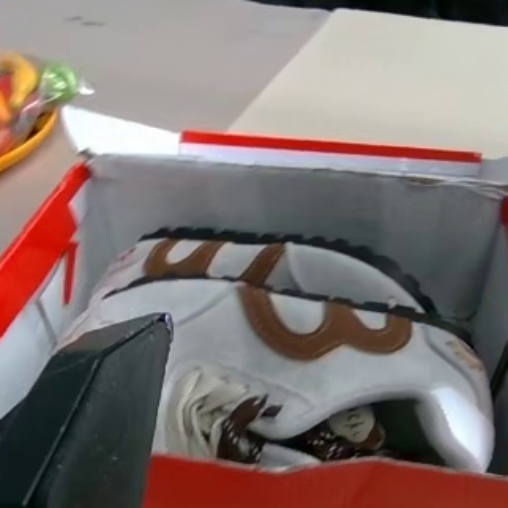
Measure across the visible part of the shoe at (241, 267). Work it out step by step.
Actual span: about 12.6 cm
Opposite edges: (112, 263), (404, 274)
Apparent span = sqrt((404 - 112)^2 + (274 - 263)^2) = 292 px
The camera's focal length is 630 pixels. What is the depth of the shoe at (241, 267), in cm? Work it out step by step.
Depth = focal length * actual span / apparent span = 630 * 12.6 / 292 = 27.2 cm
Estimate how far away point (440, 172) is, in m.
0.27
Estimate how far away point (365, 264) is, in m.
0.25
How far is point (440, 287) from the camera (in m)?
0.29
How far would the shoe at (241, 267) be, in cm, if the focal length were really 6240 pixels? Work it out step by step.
Depth = focal length * actual span / apparent span = 6240 * 12.6 / 292 = 269.3 cm
